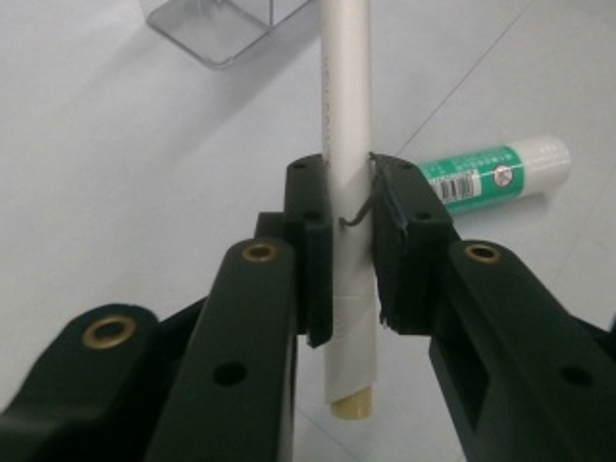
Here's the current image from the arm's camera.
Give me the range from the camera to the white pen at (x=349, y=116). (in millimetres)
95 millimetres

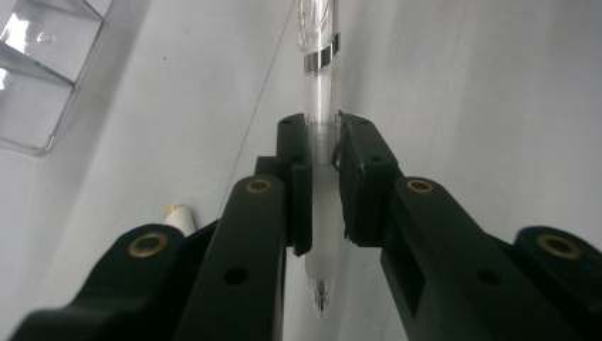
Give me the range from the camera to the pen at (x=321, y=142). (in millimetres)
95 millimetres

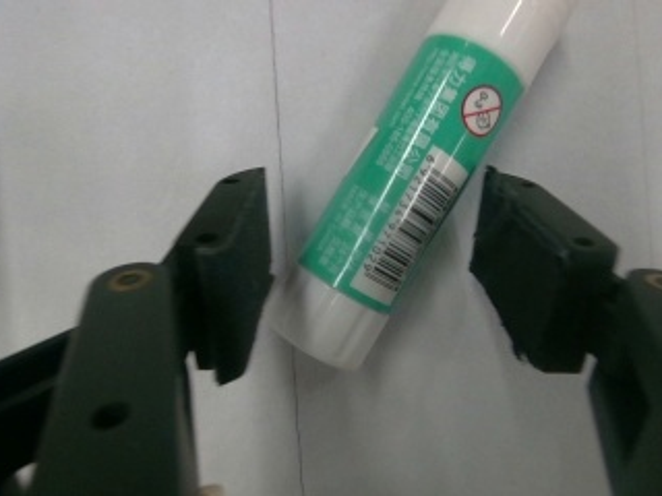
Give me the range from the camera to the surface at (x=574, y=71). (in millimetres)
111 millimetres

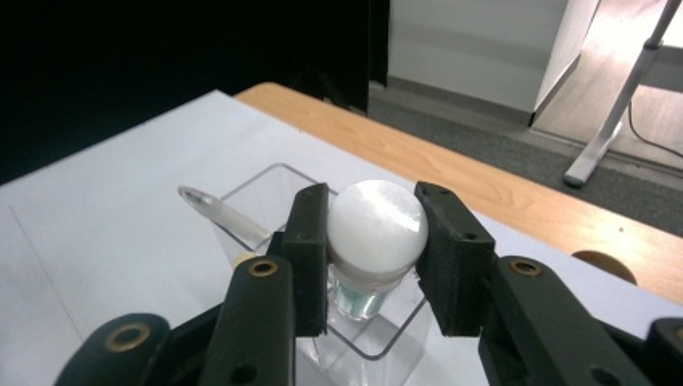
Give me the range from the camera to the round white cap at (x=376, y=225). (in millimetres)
90 millimetres

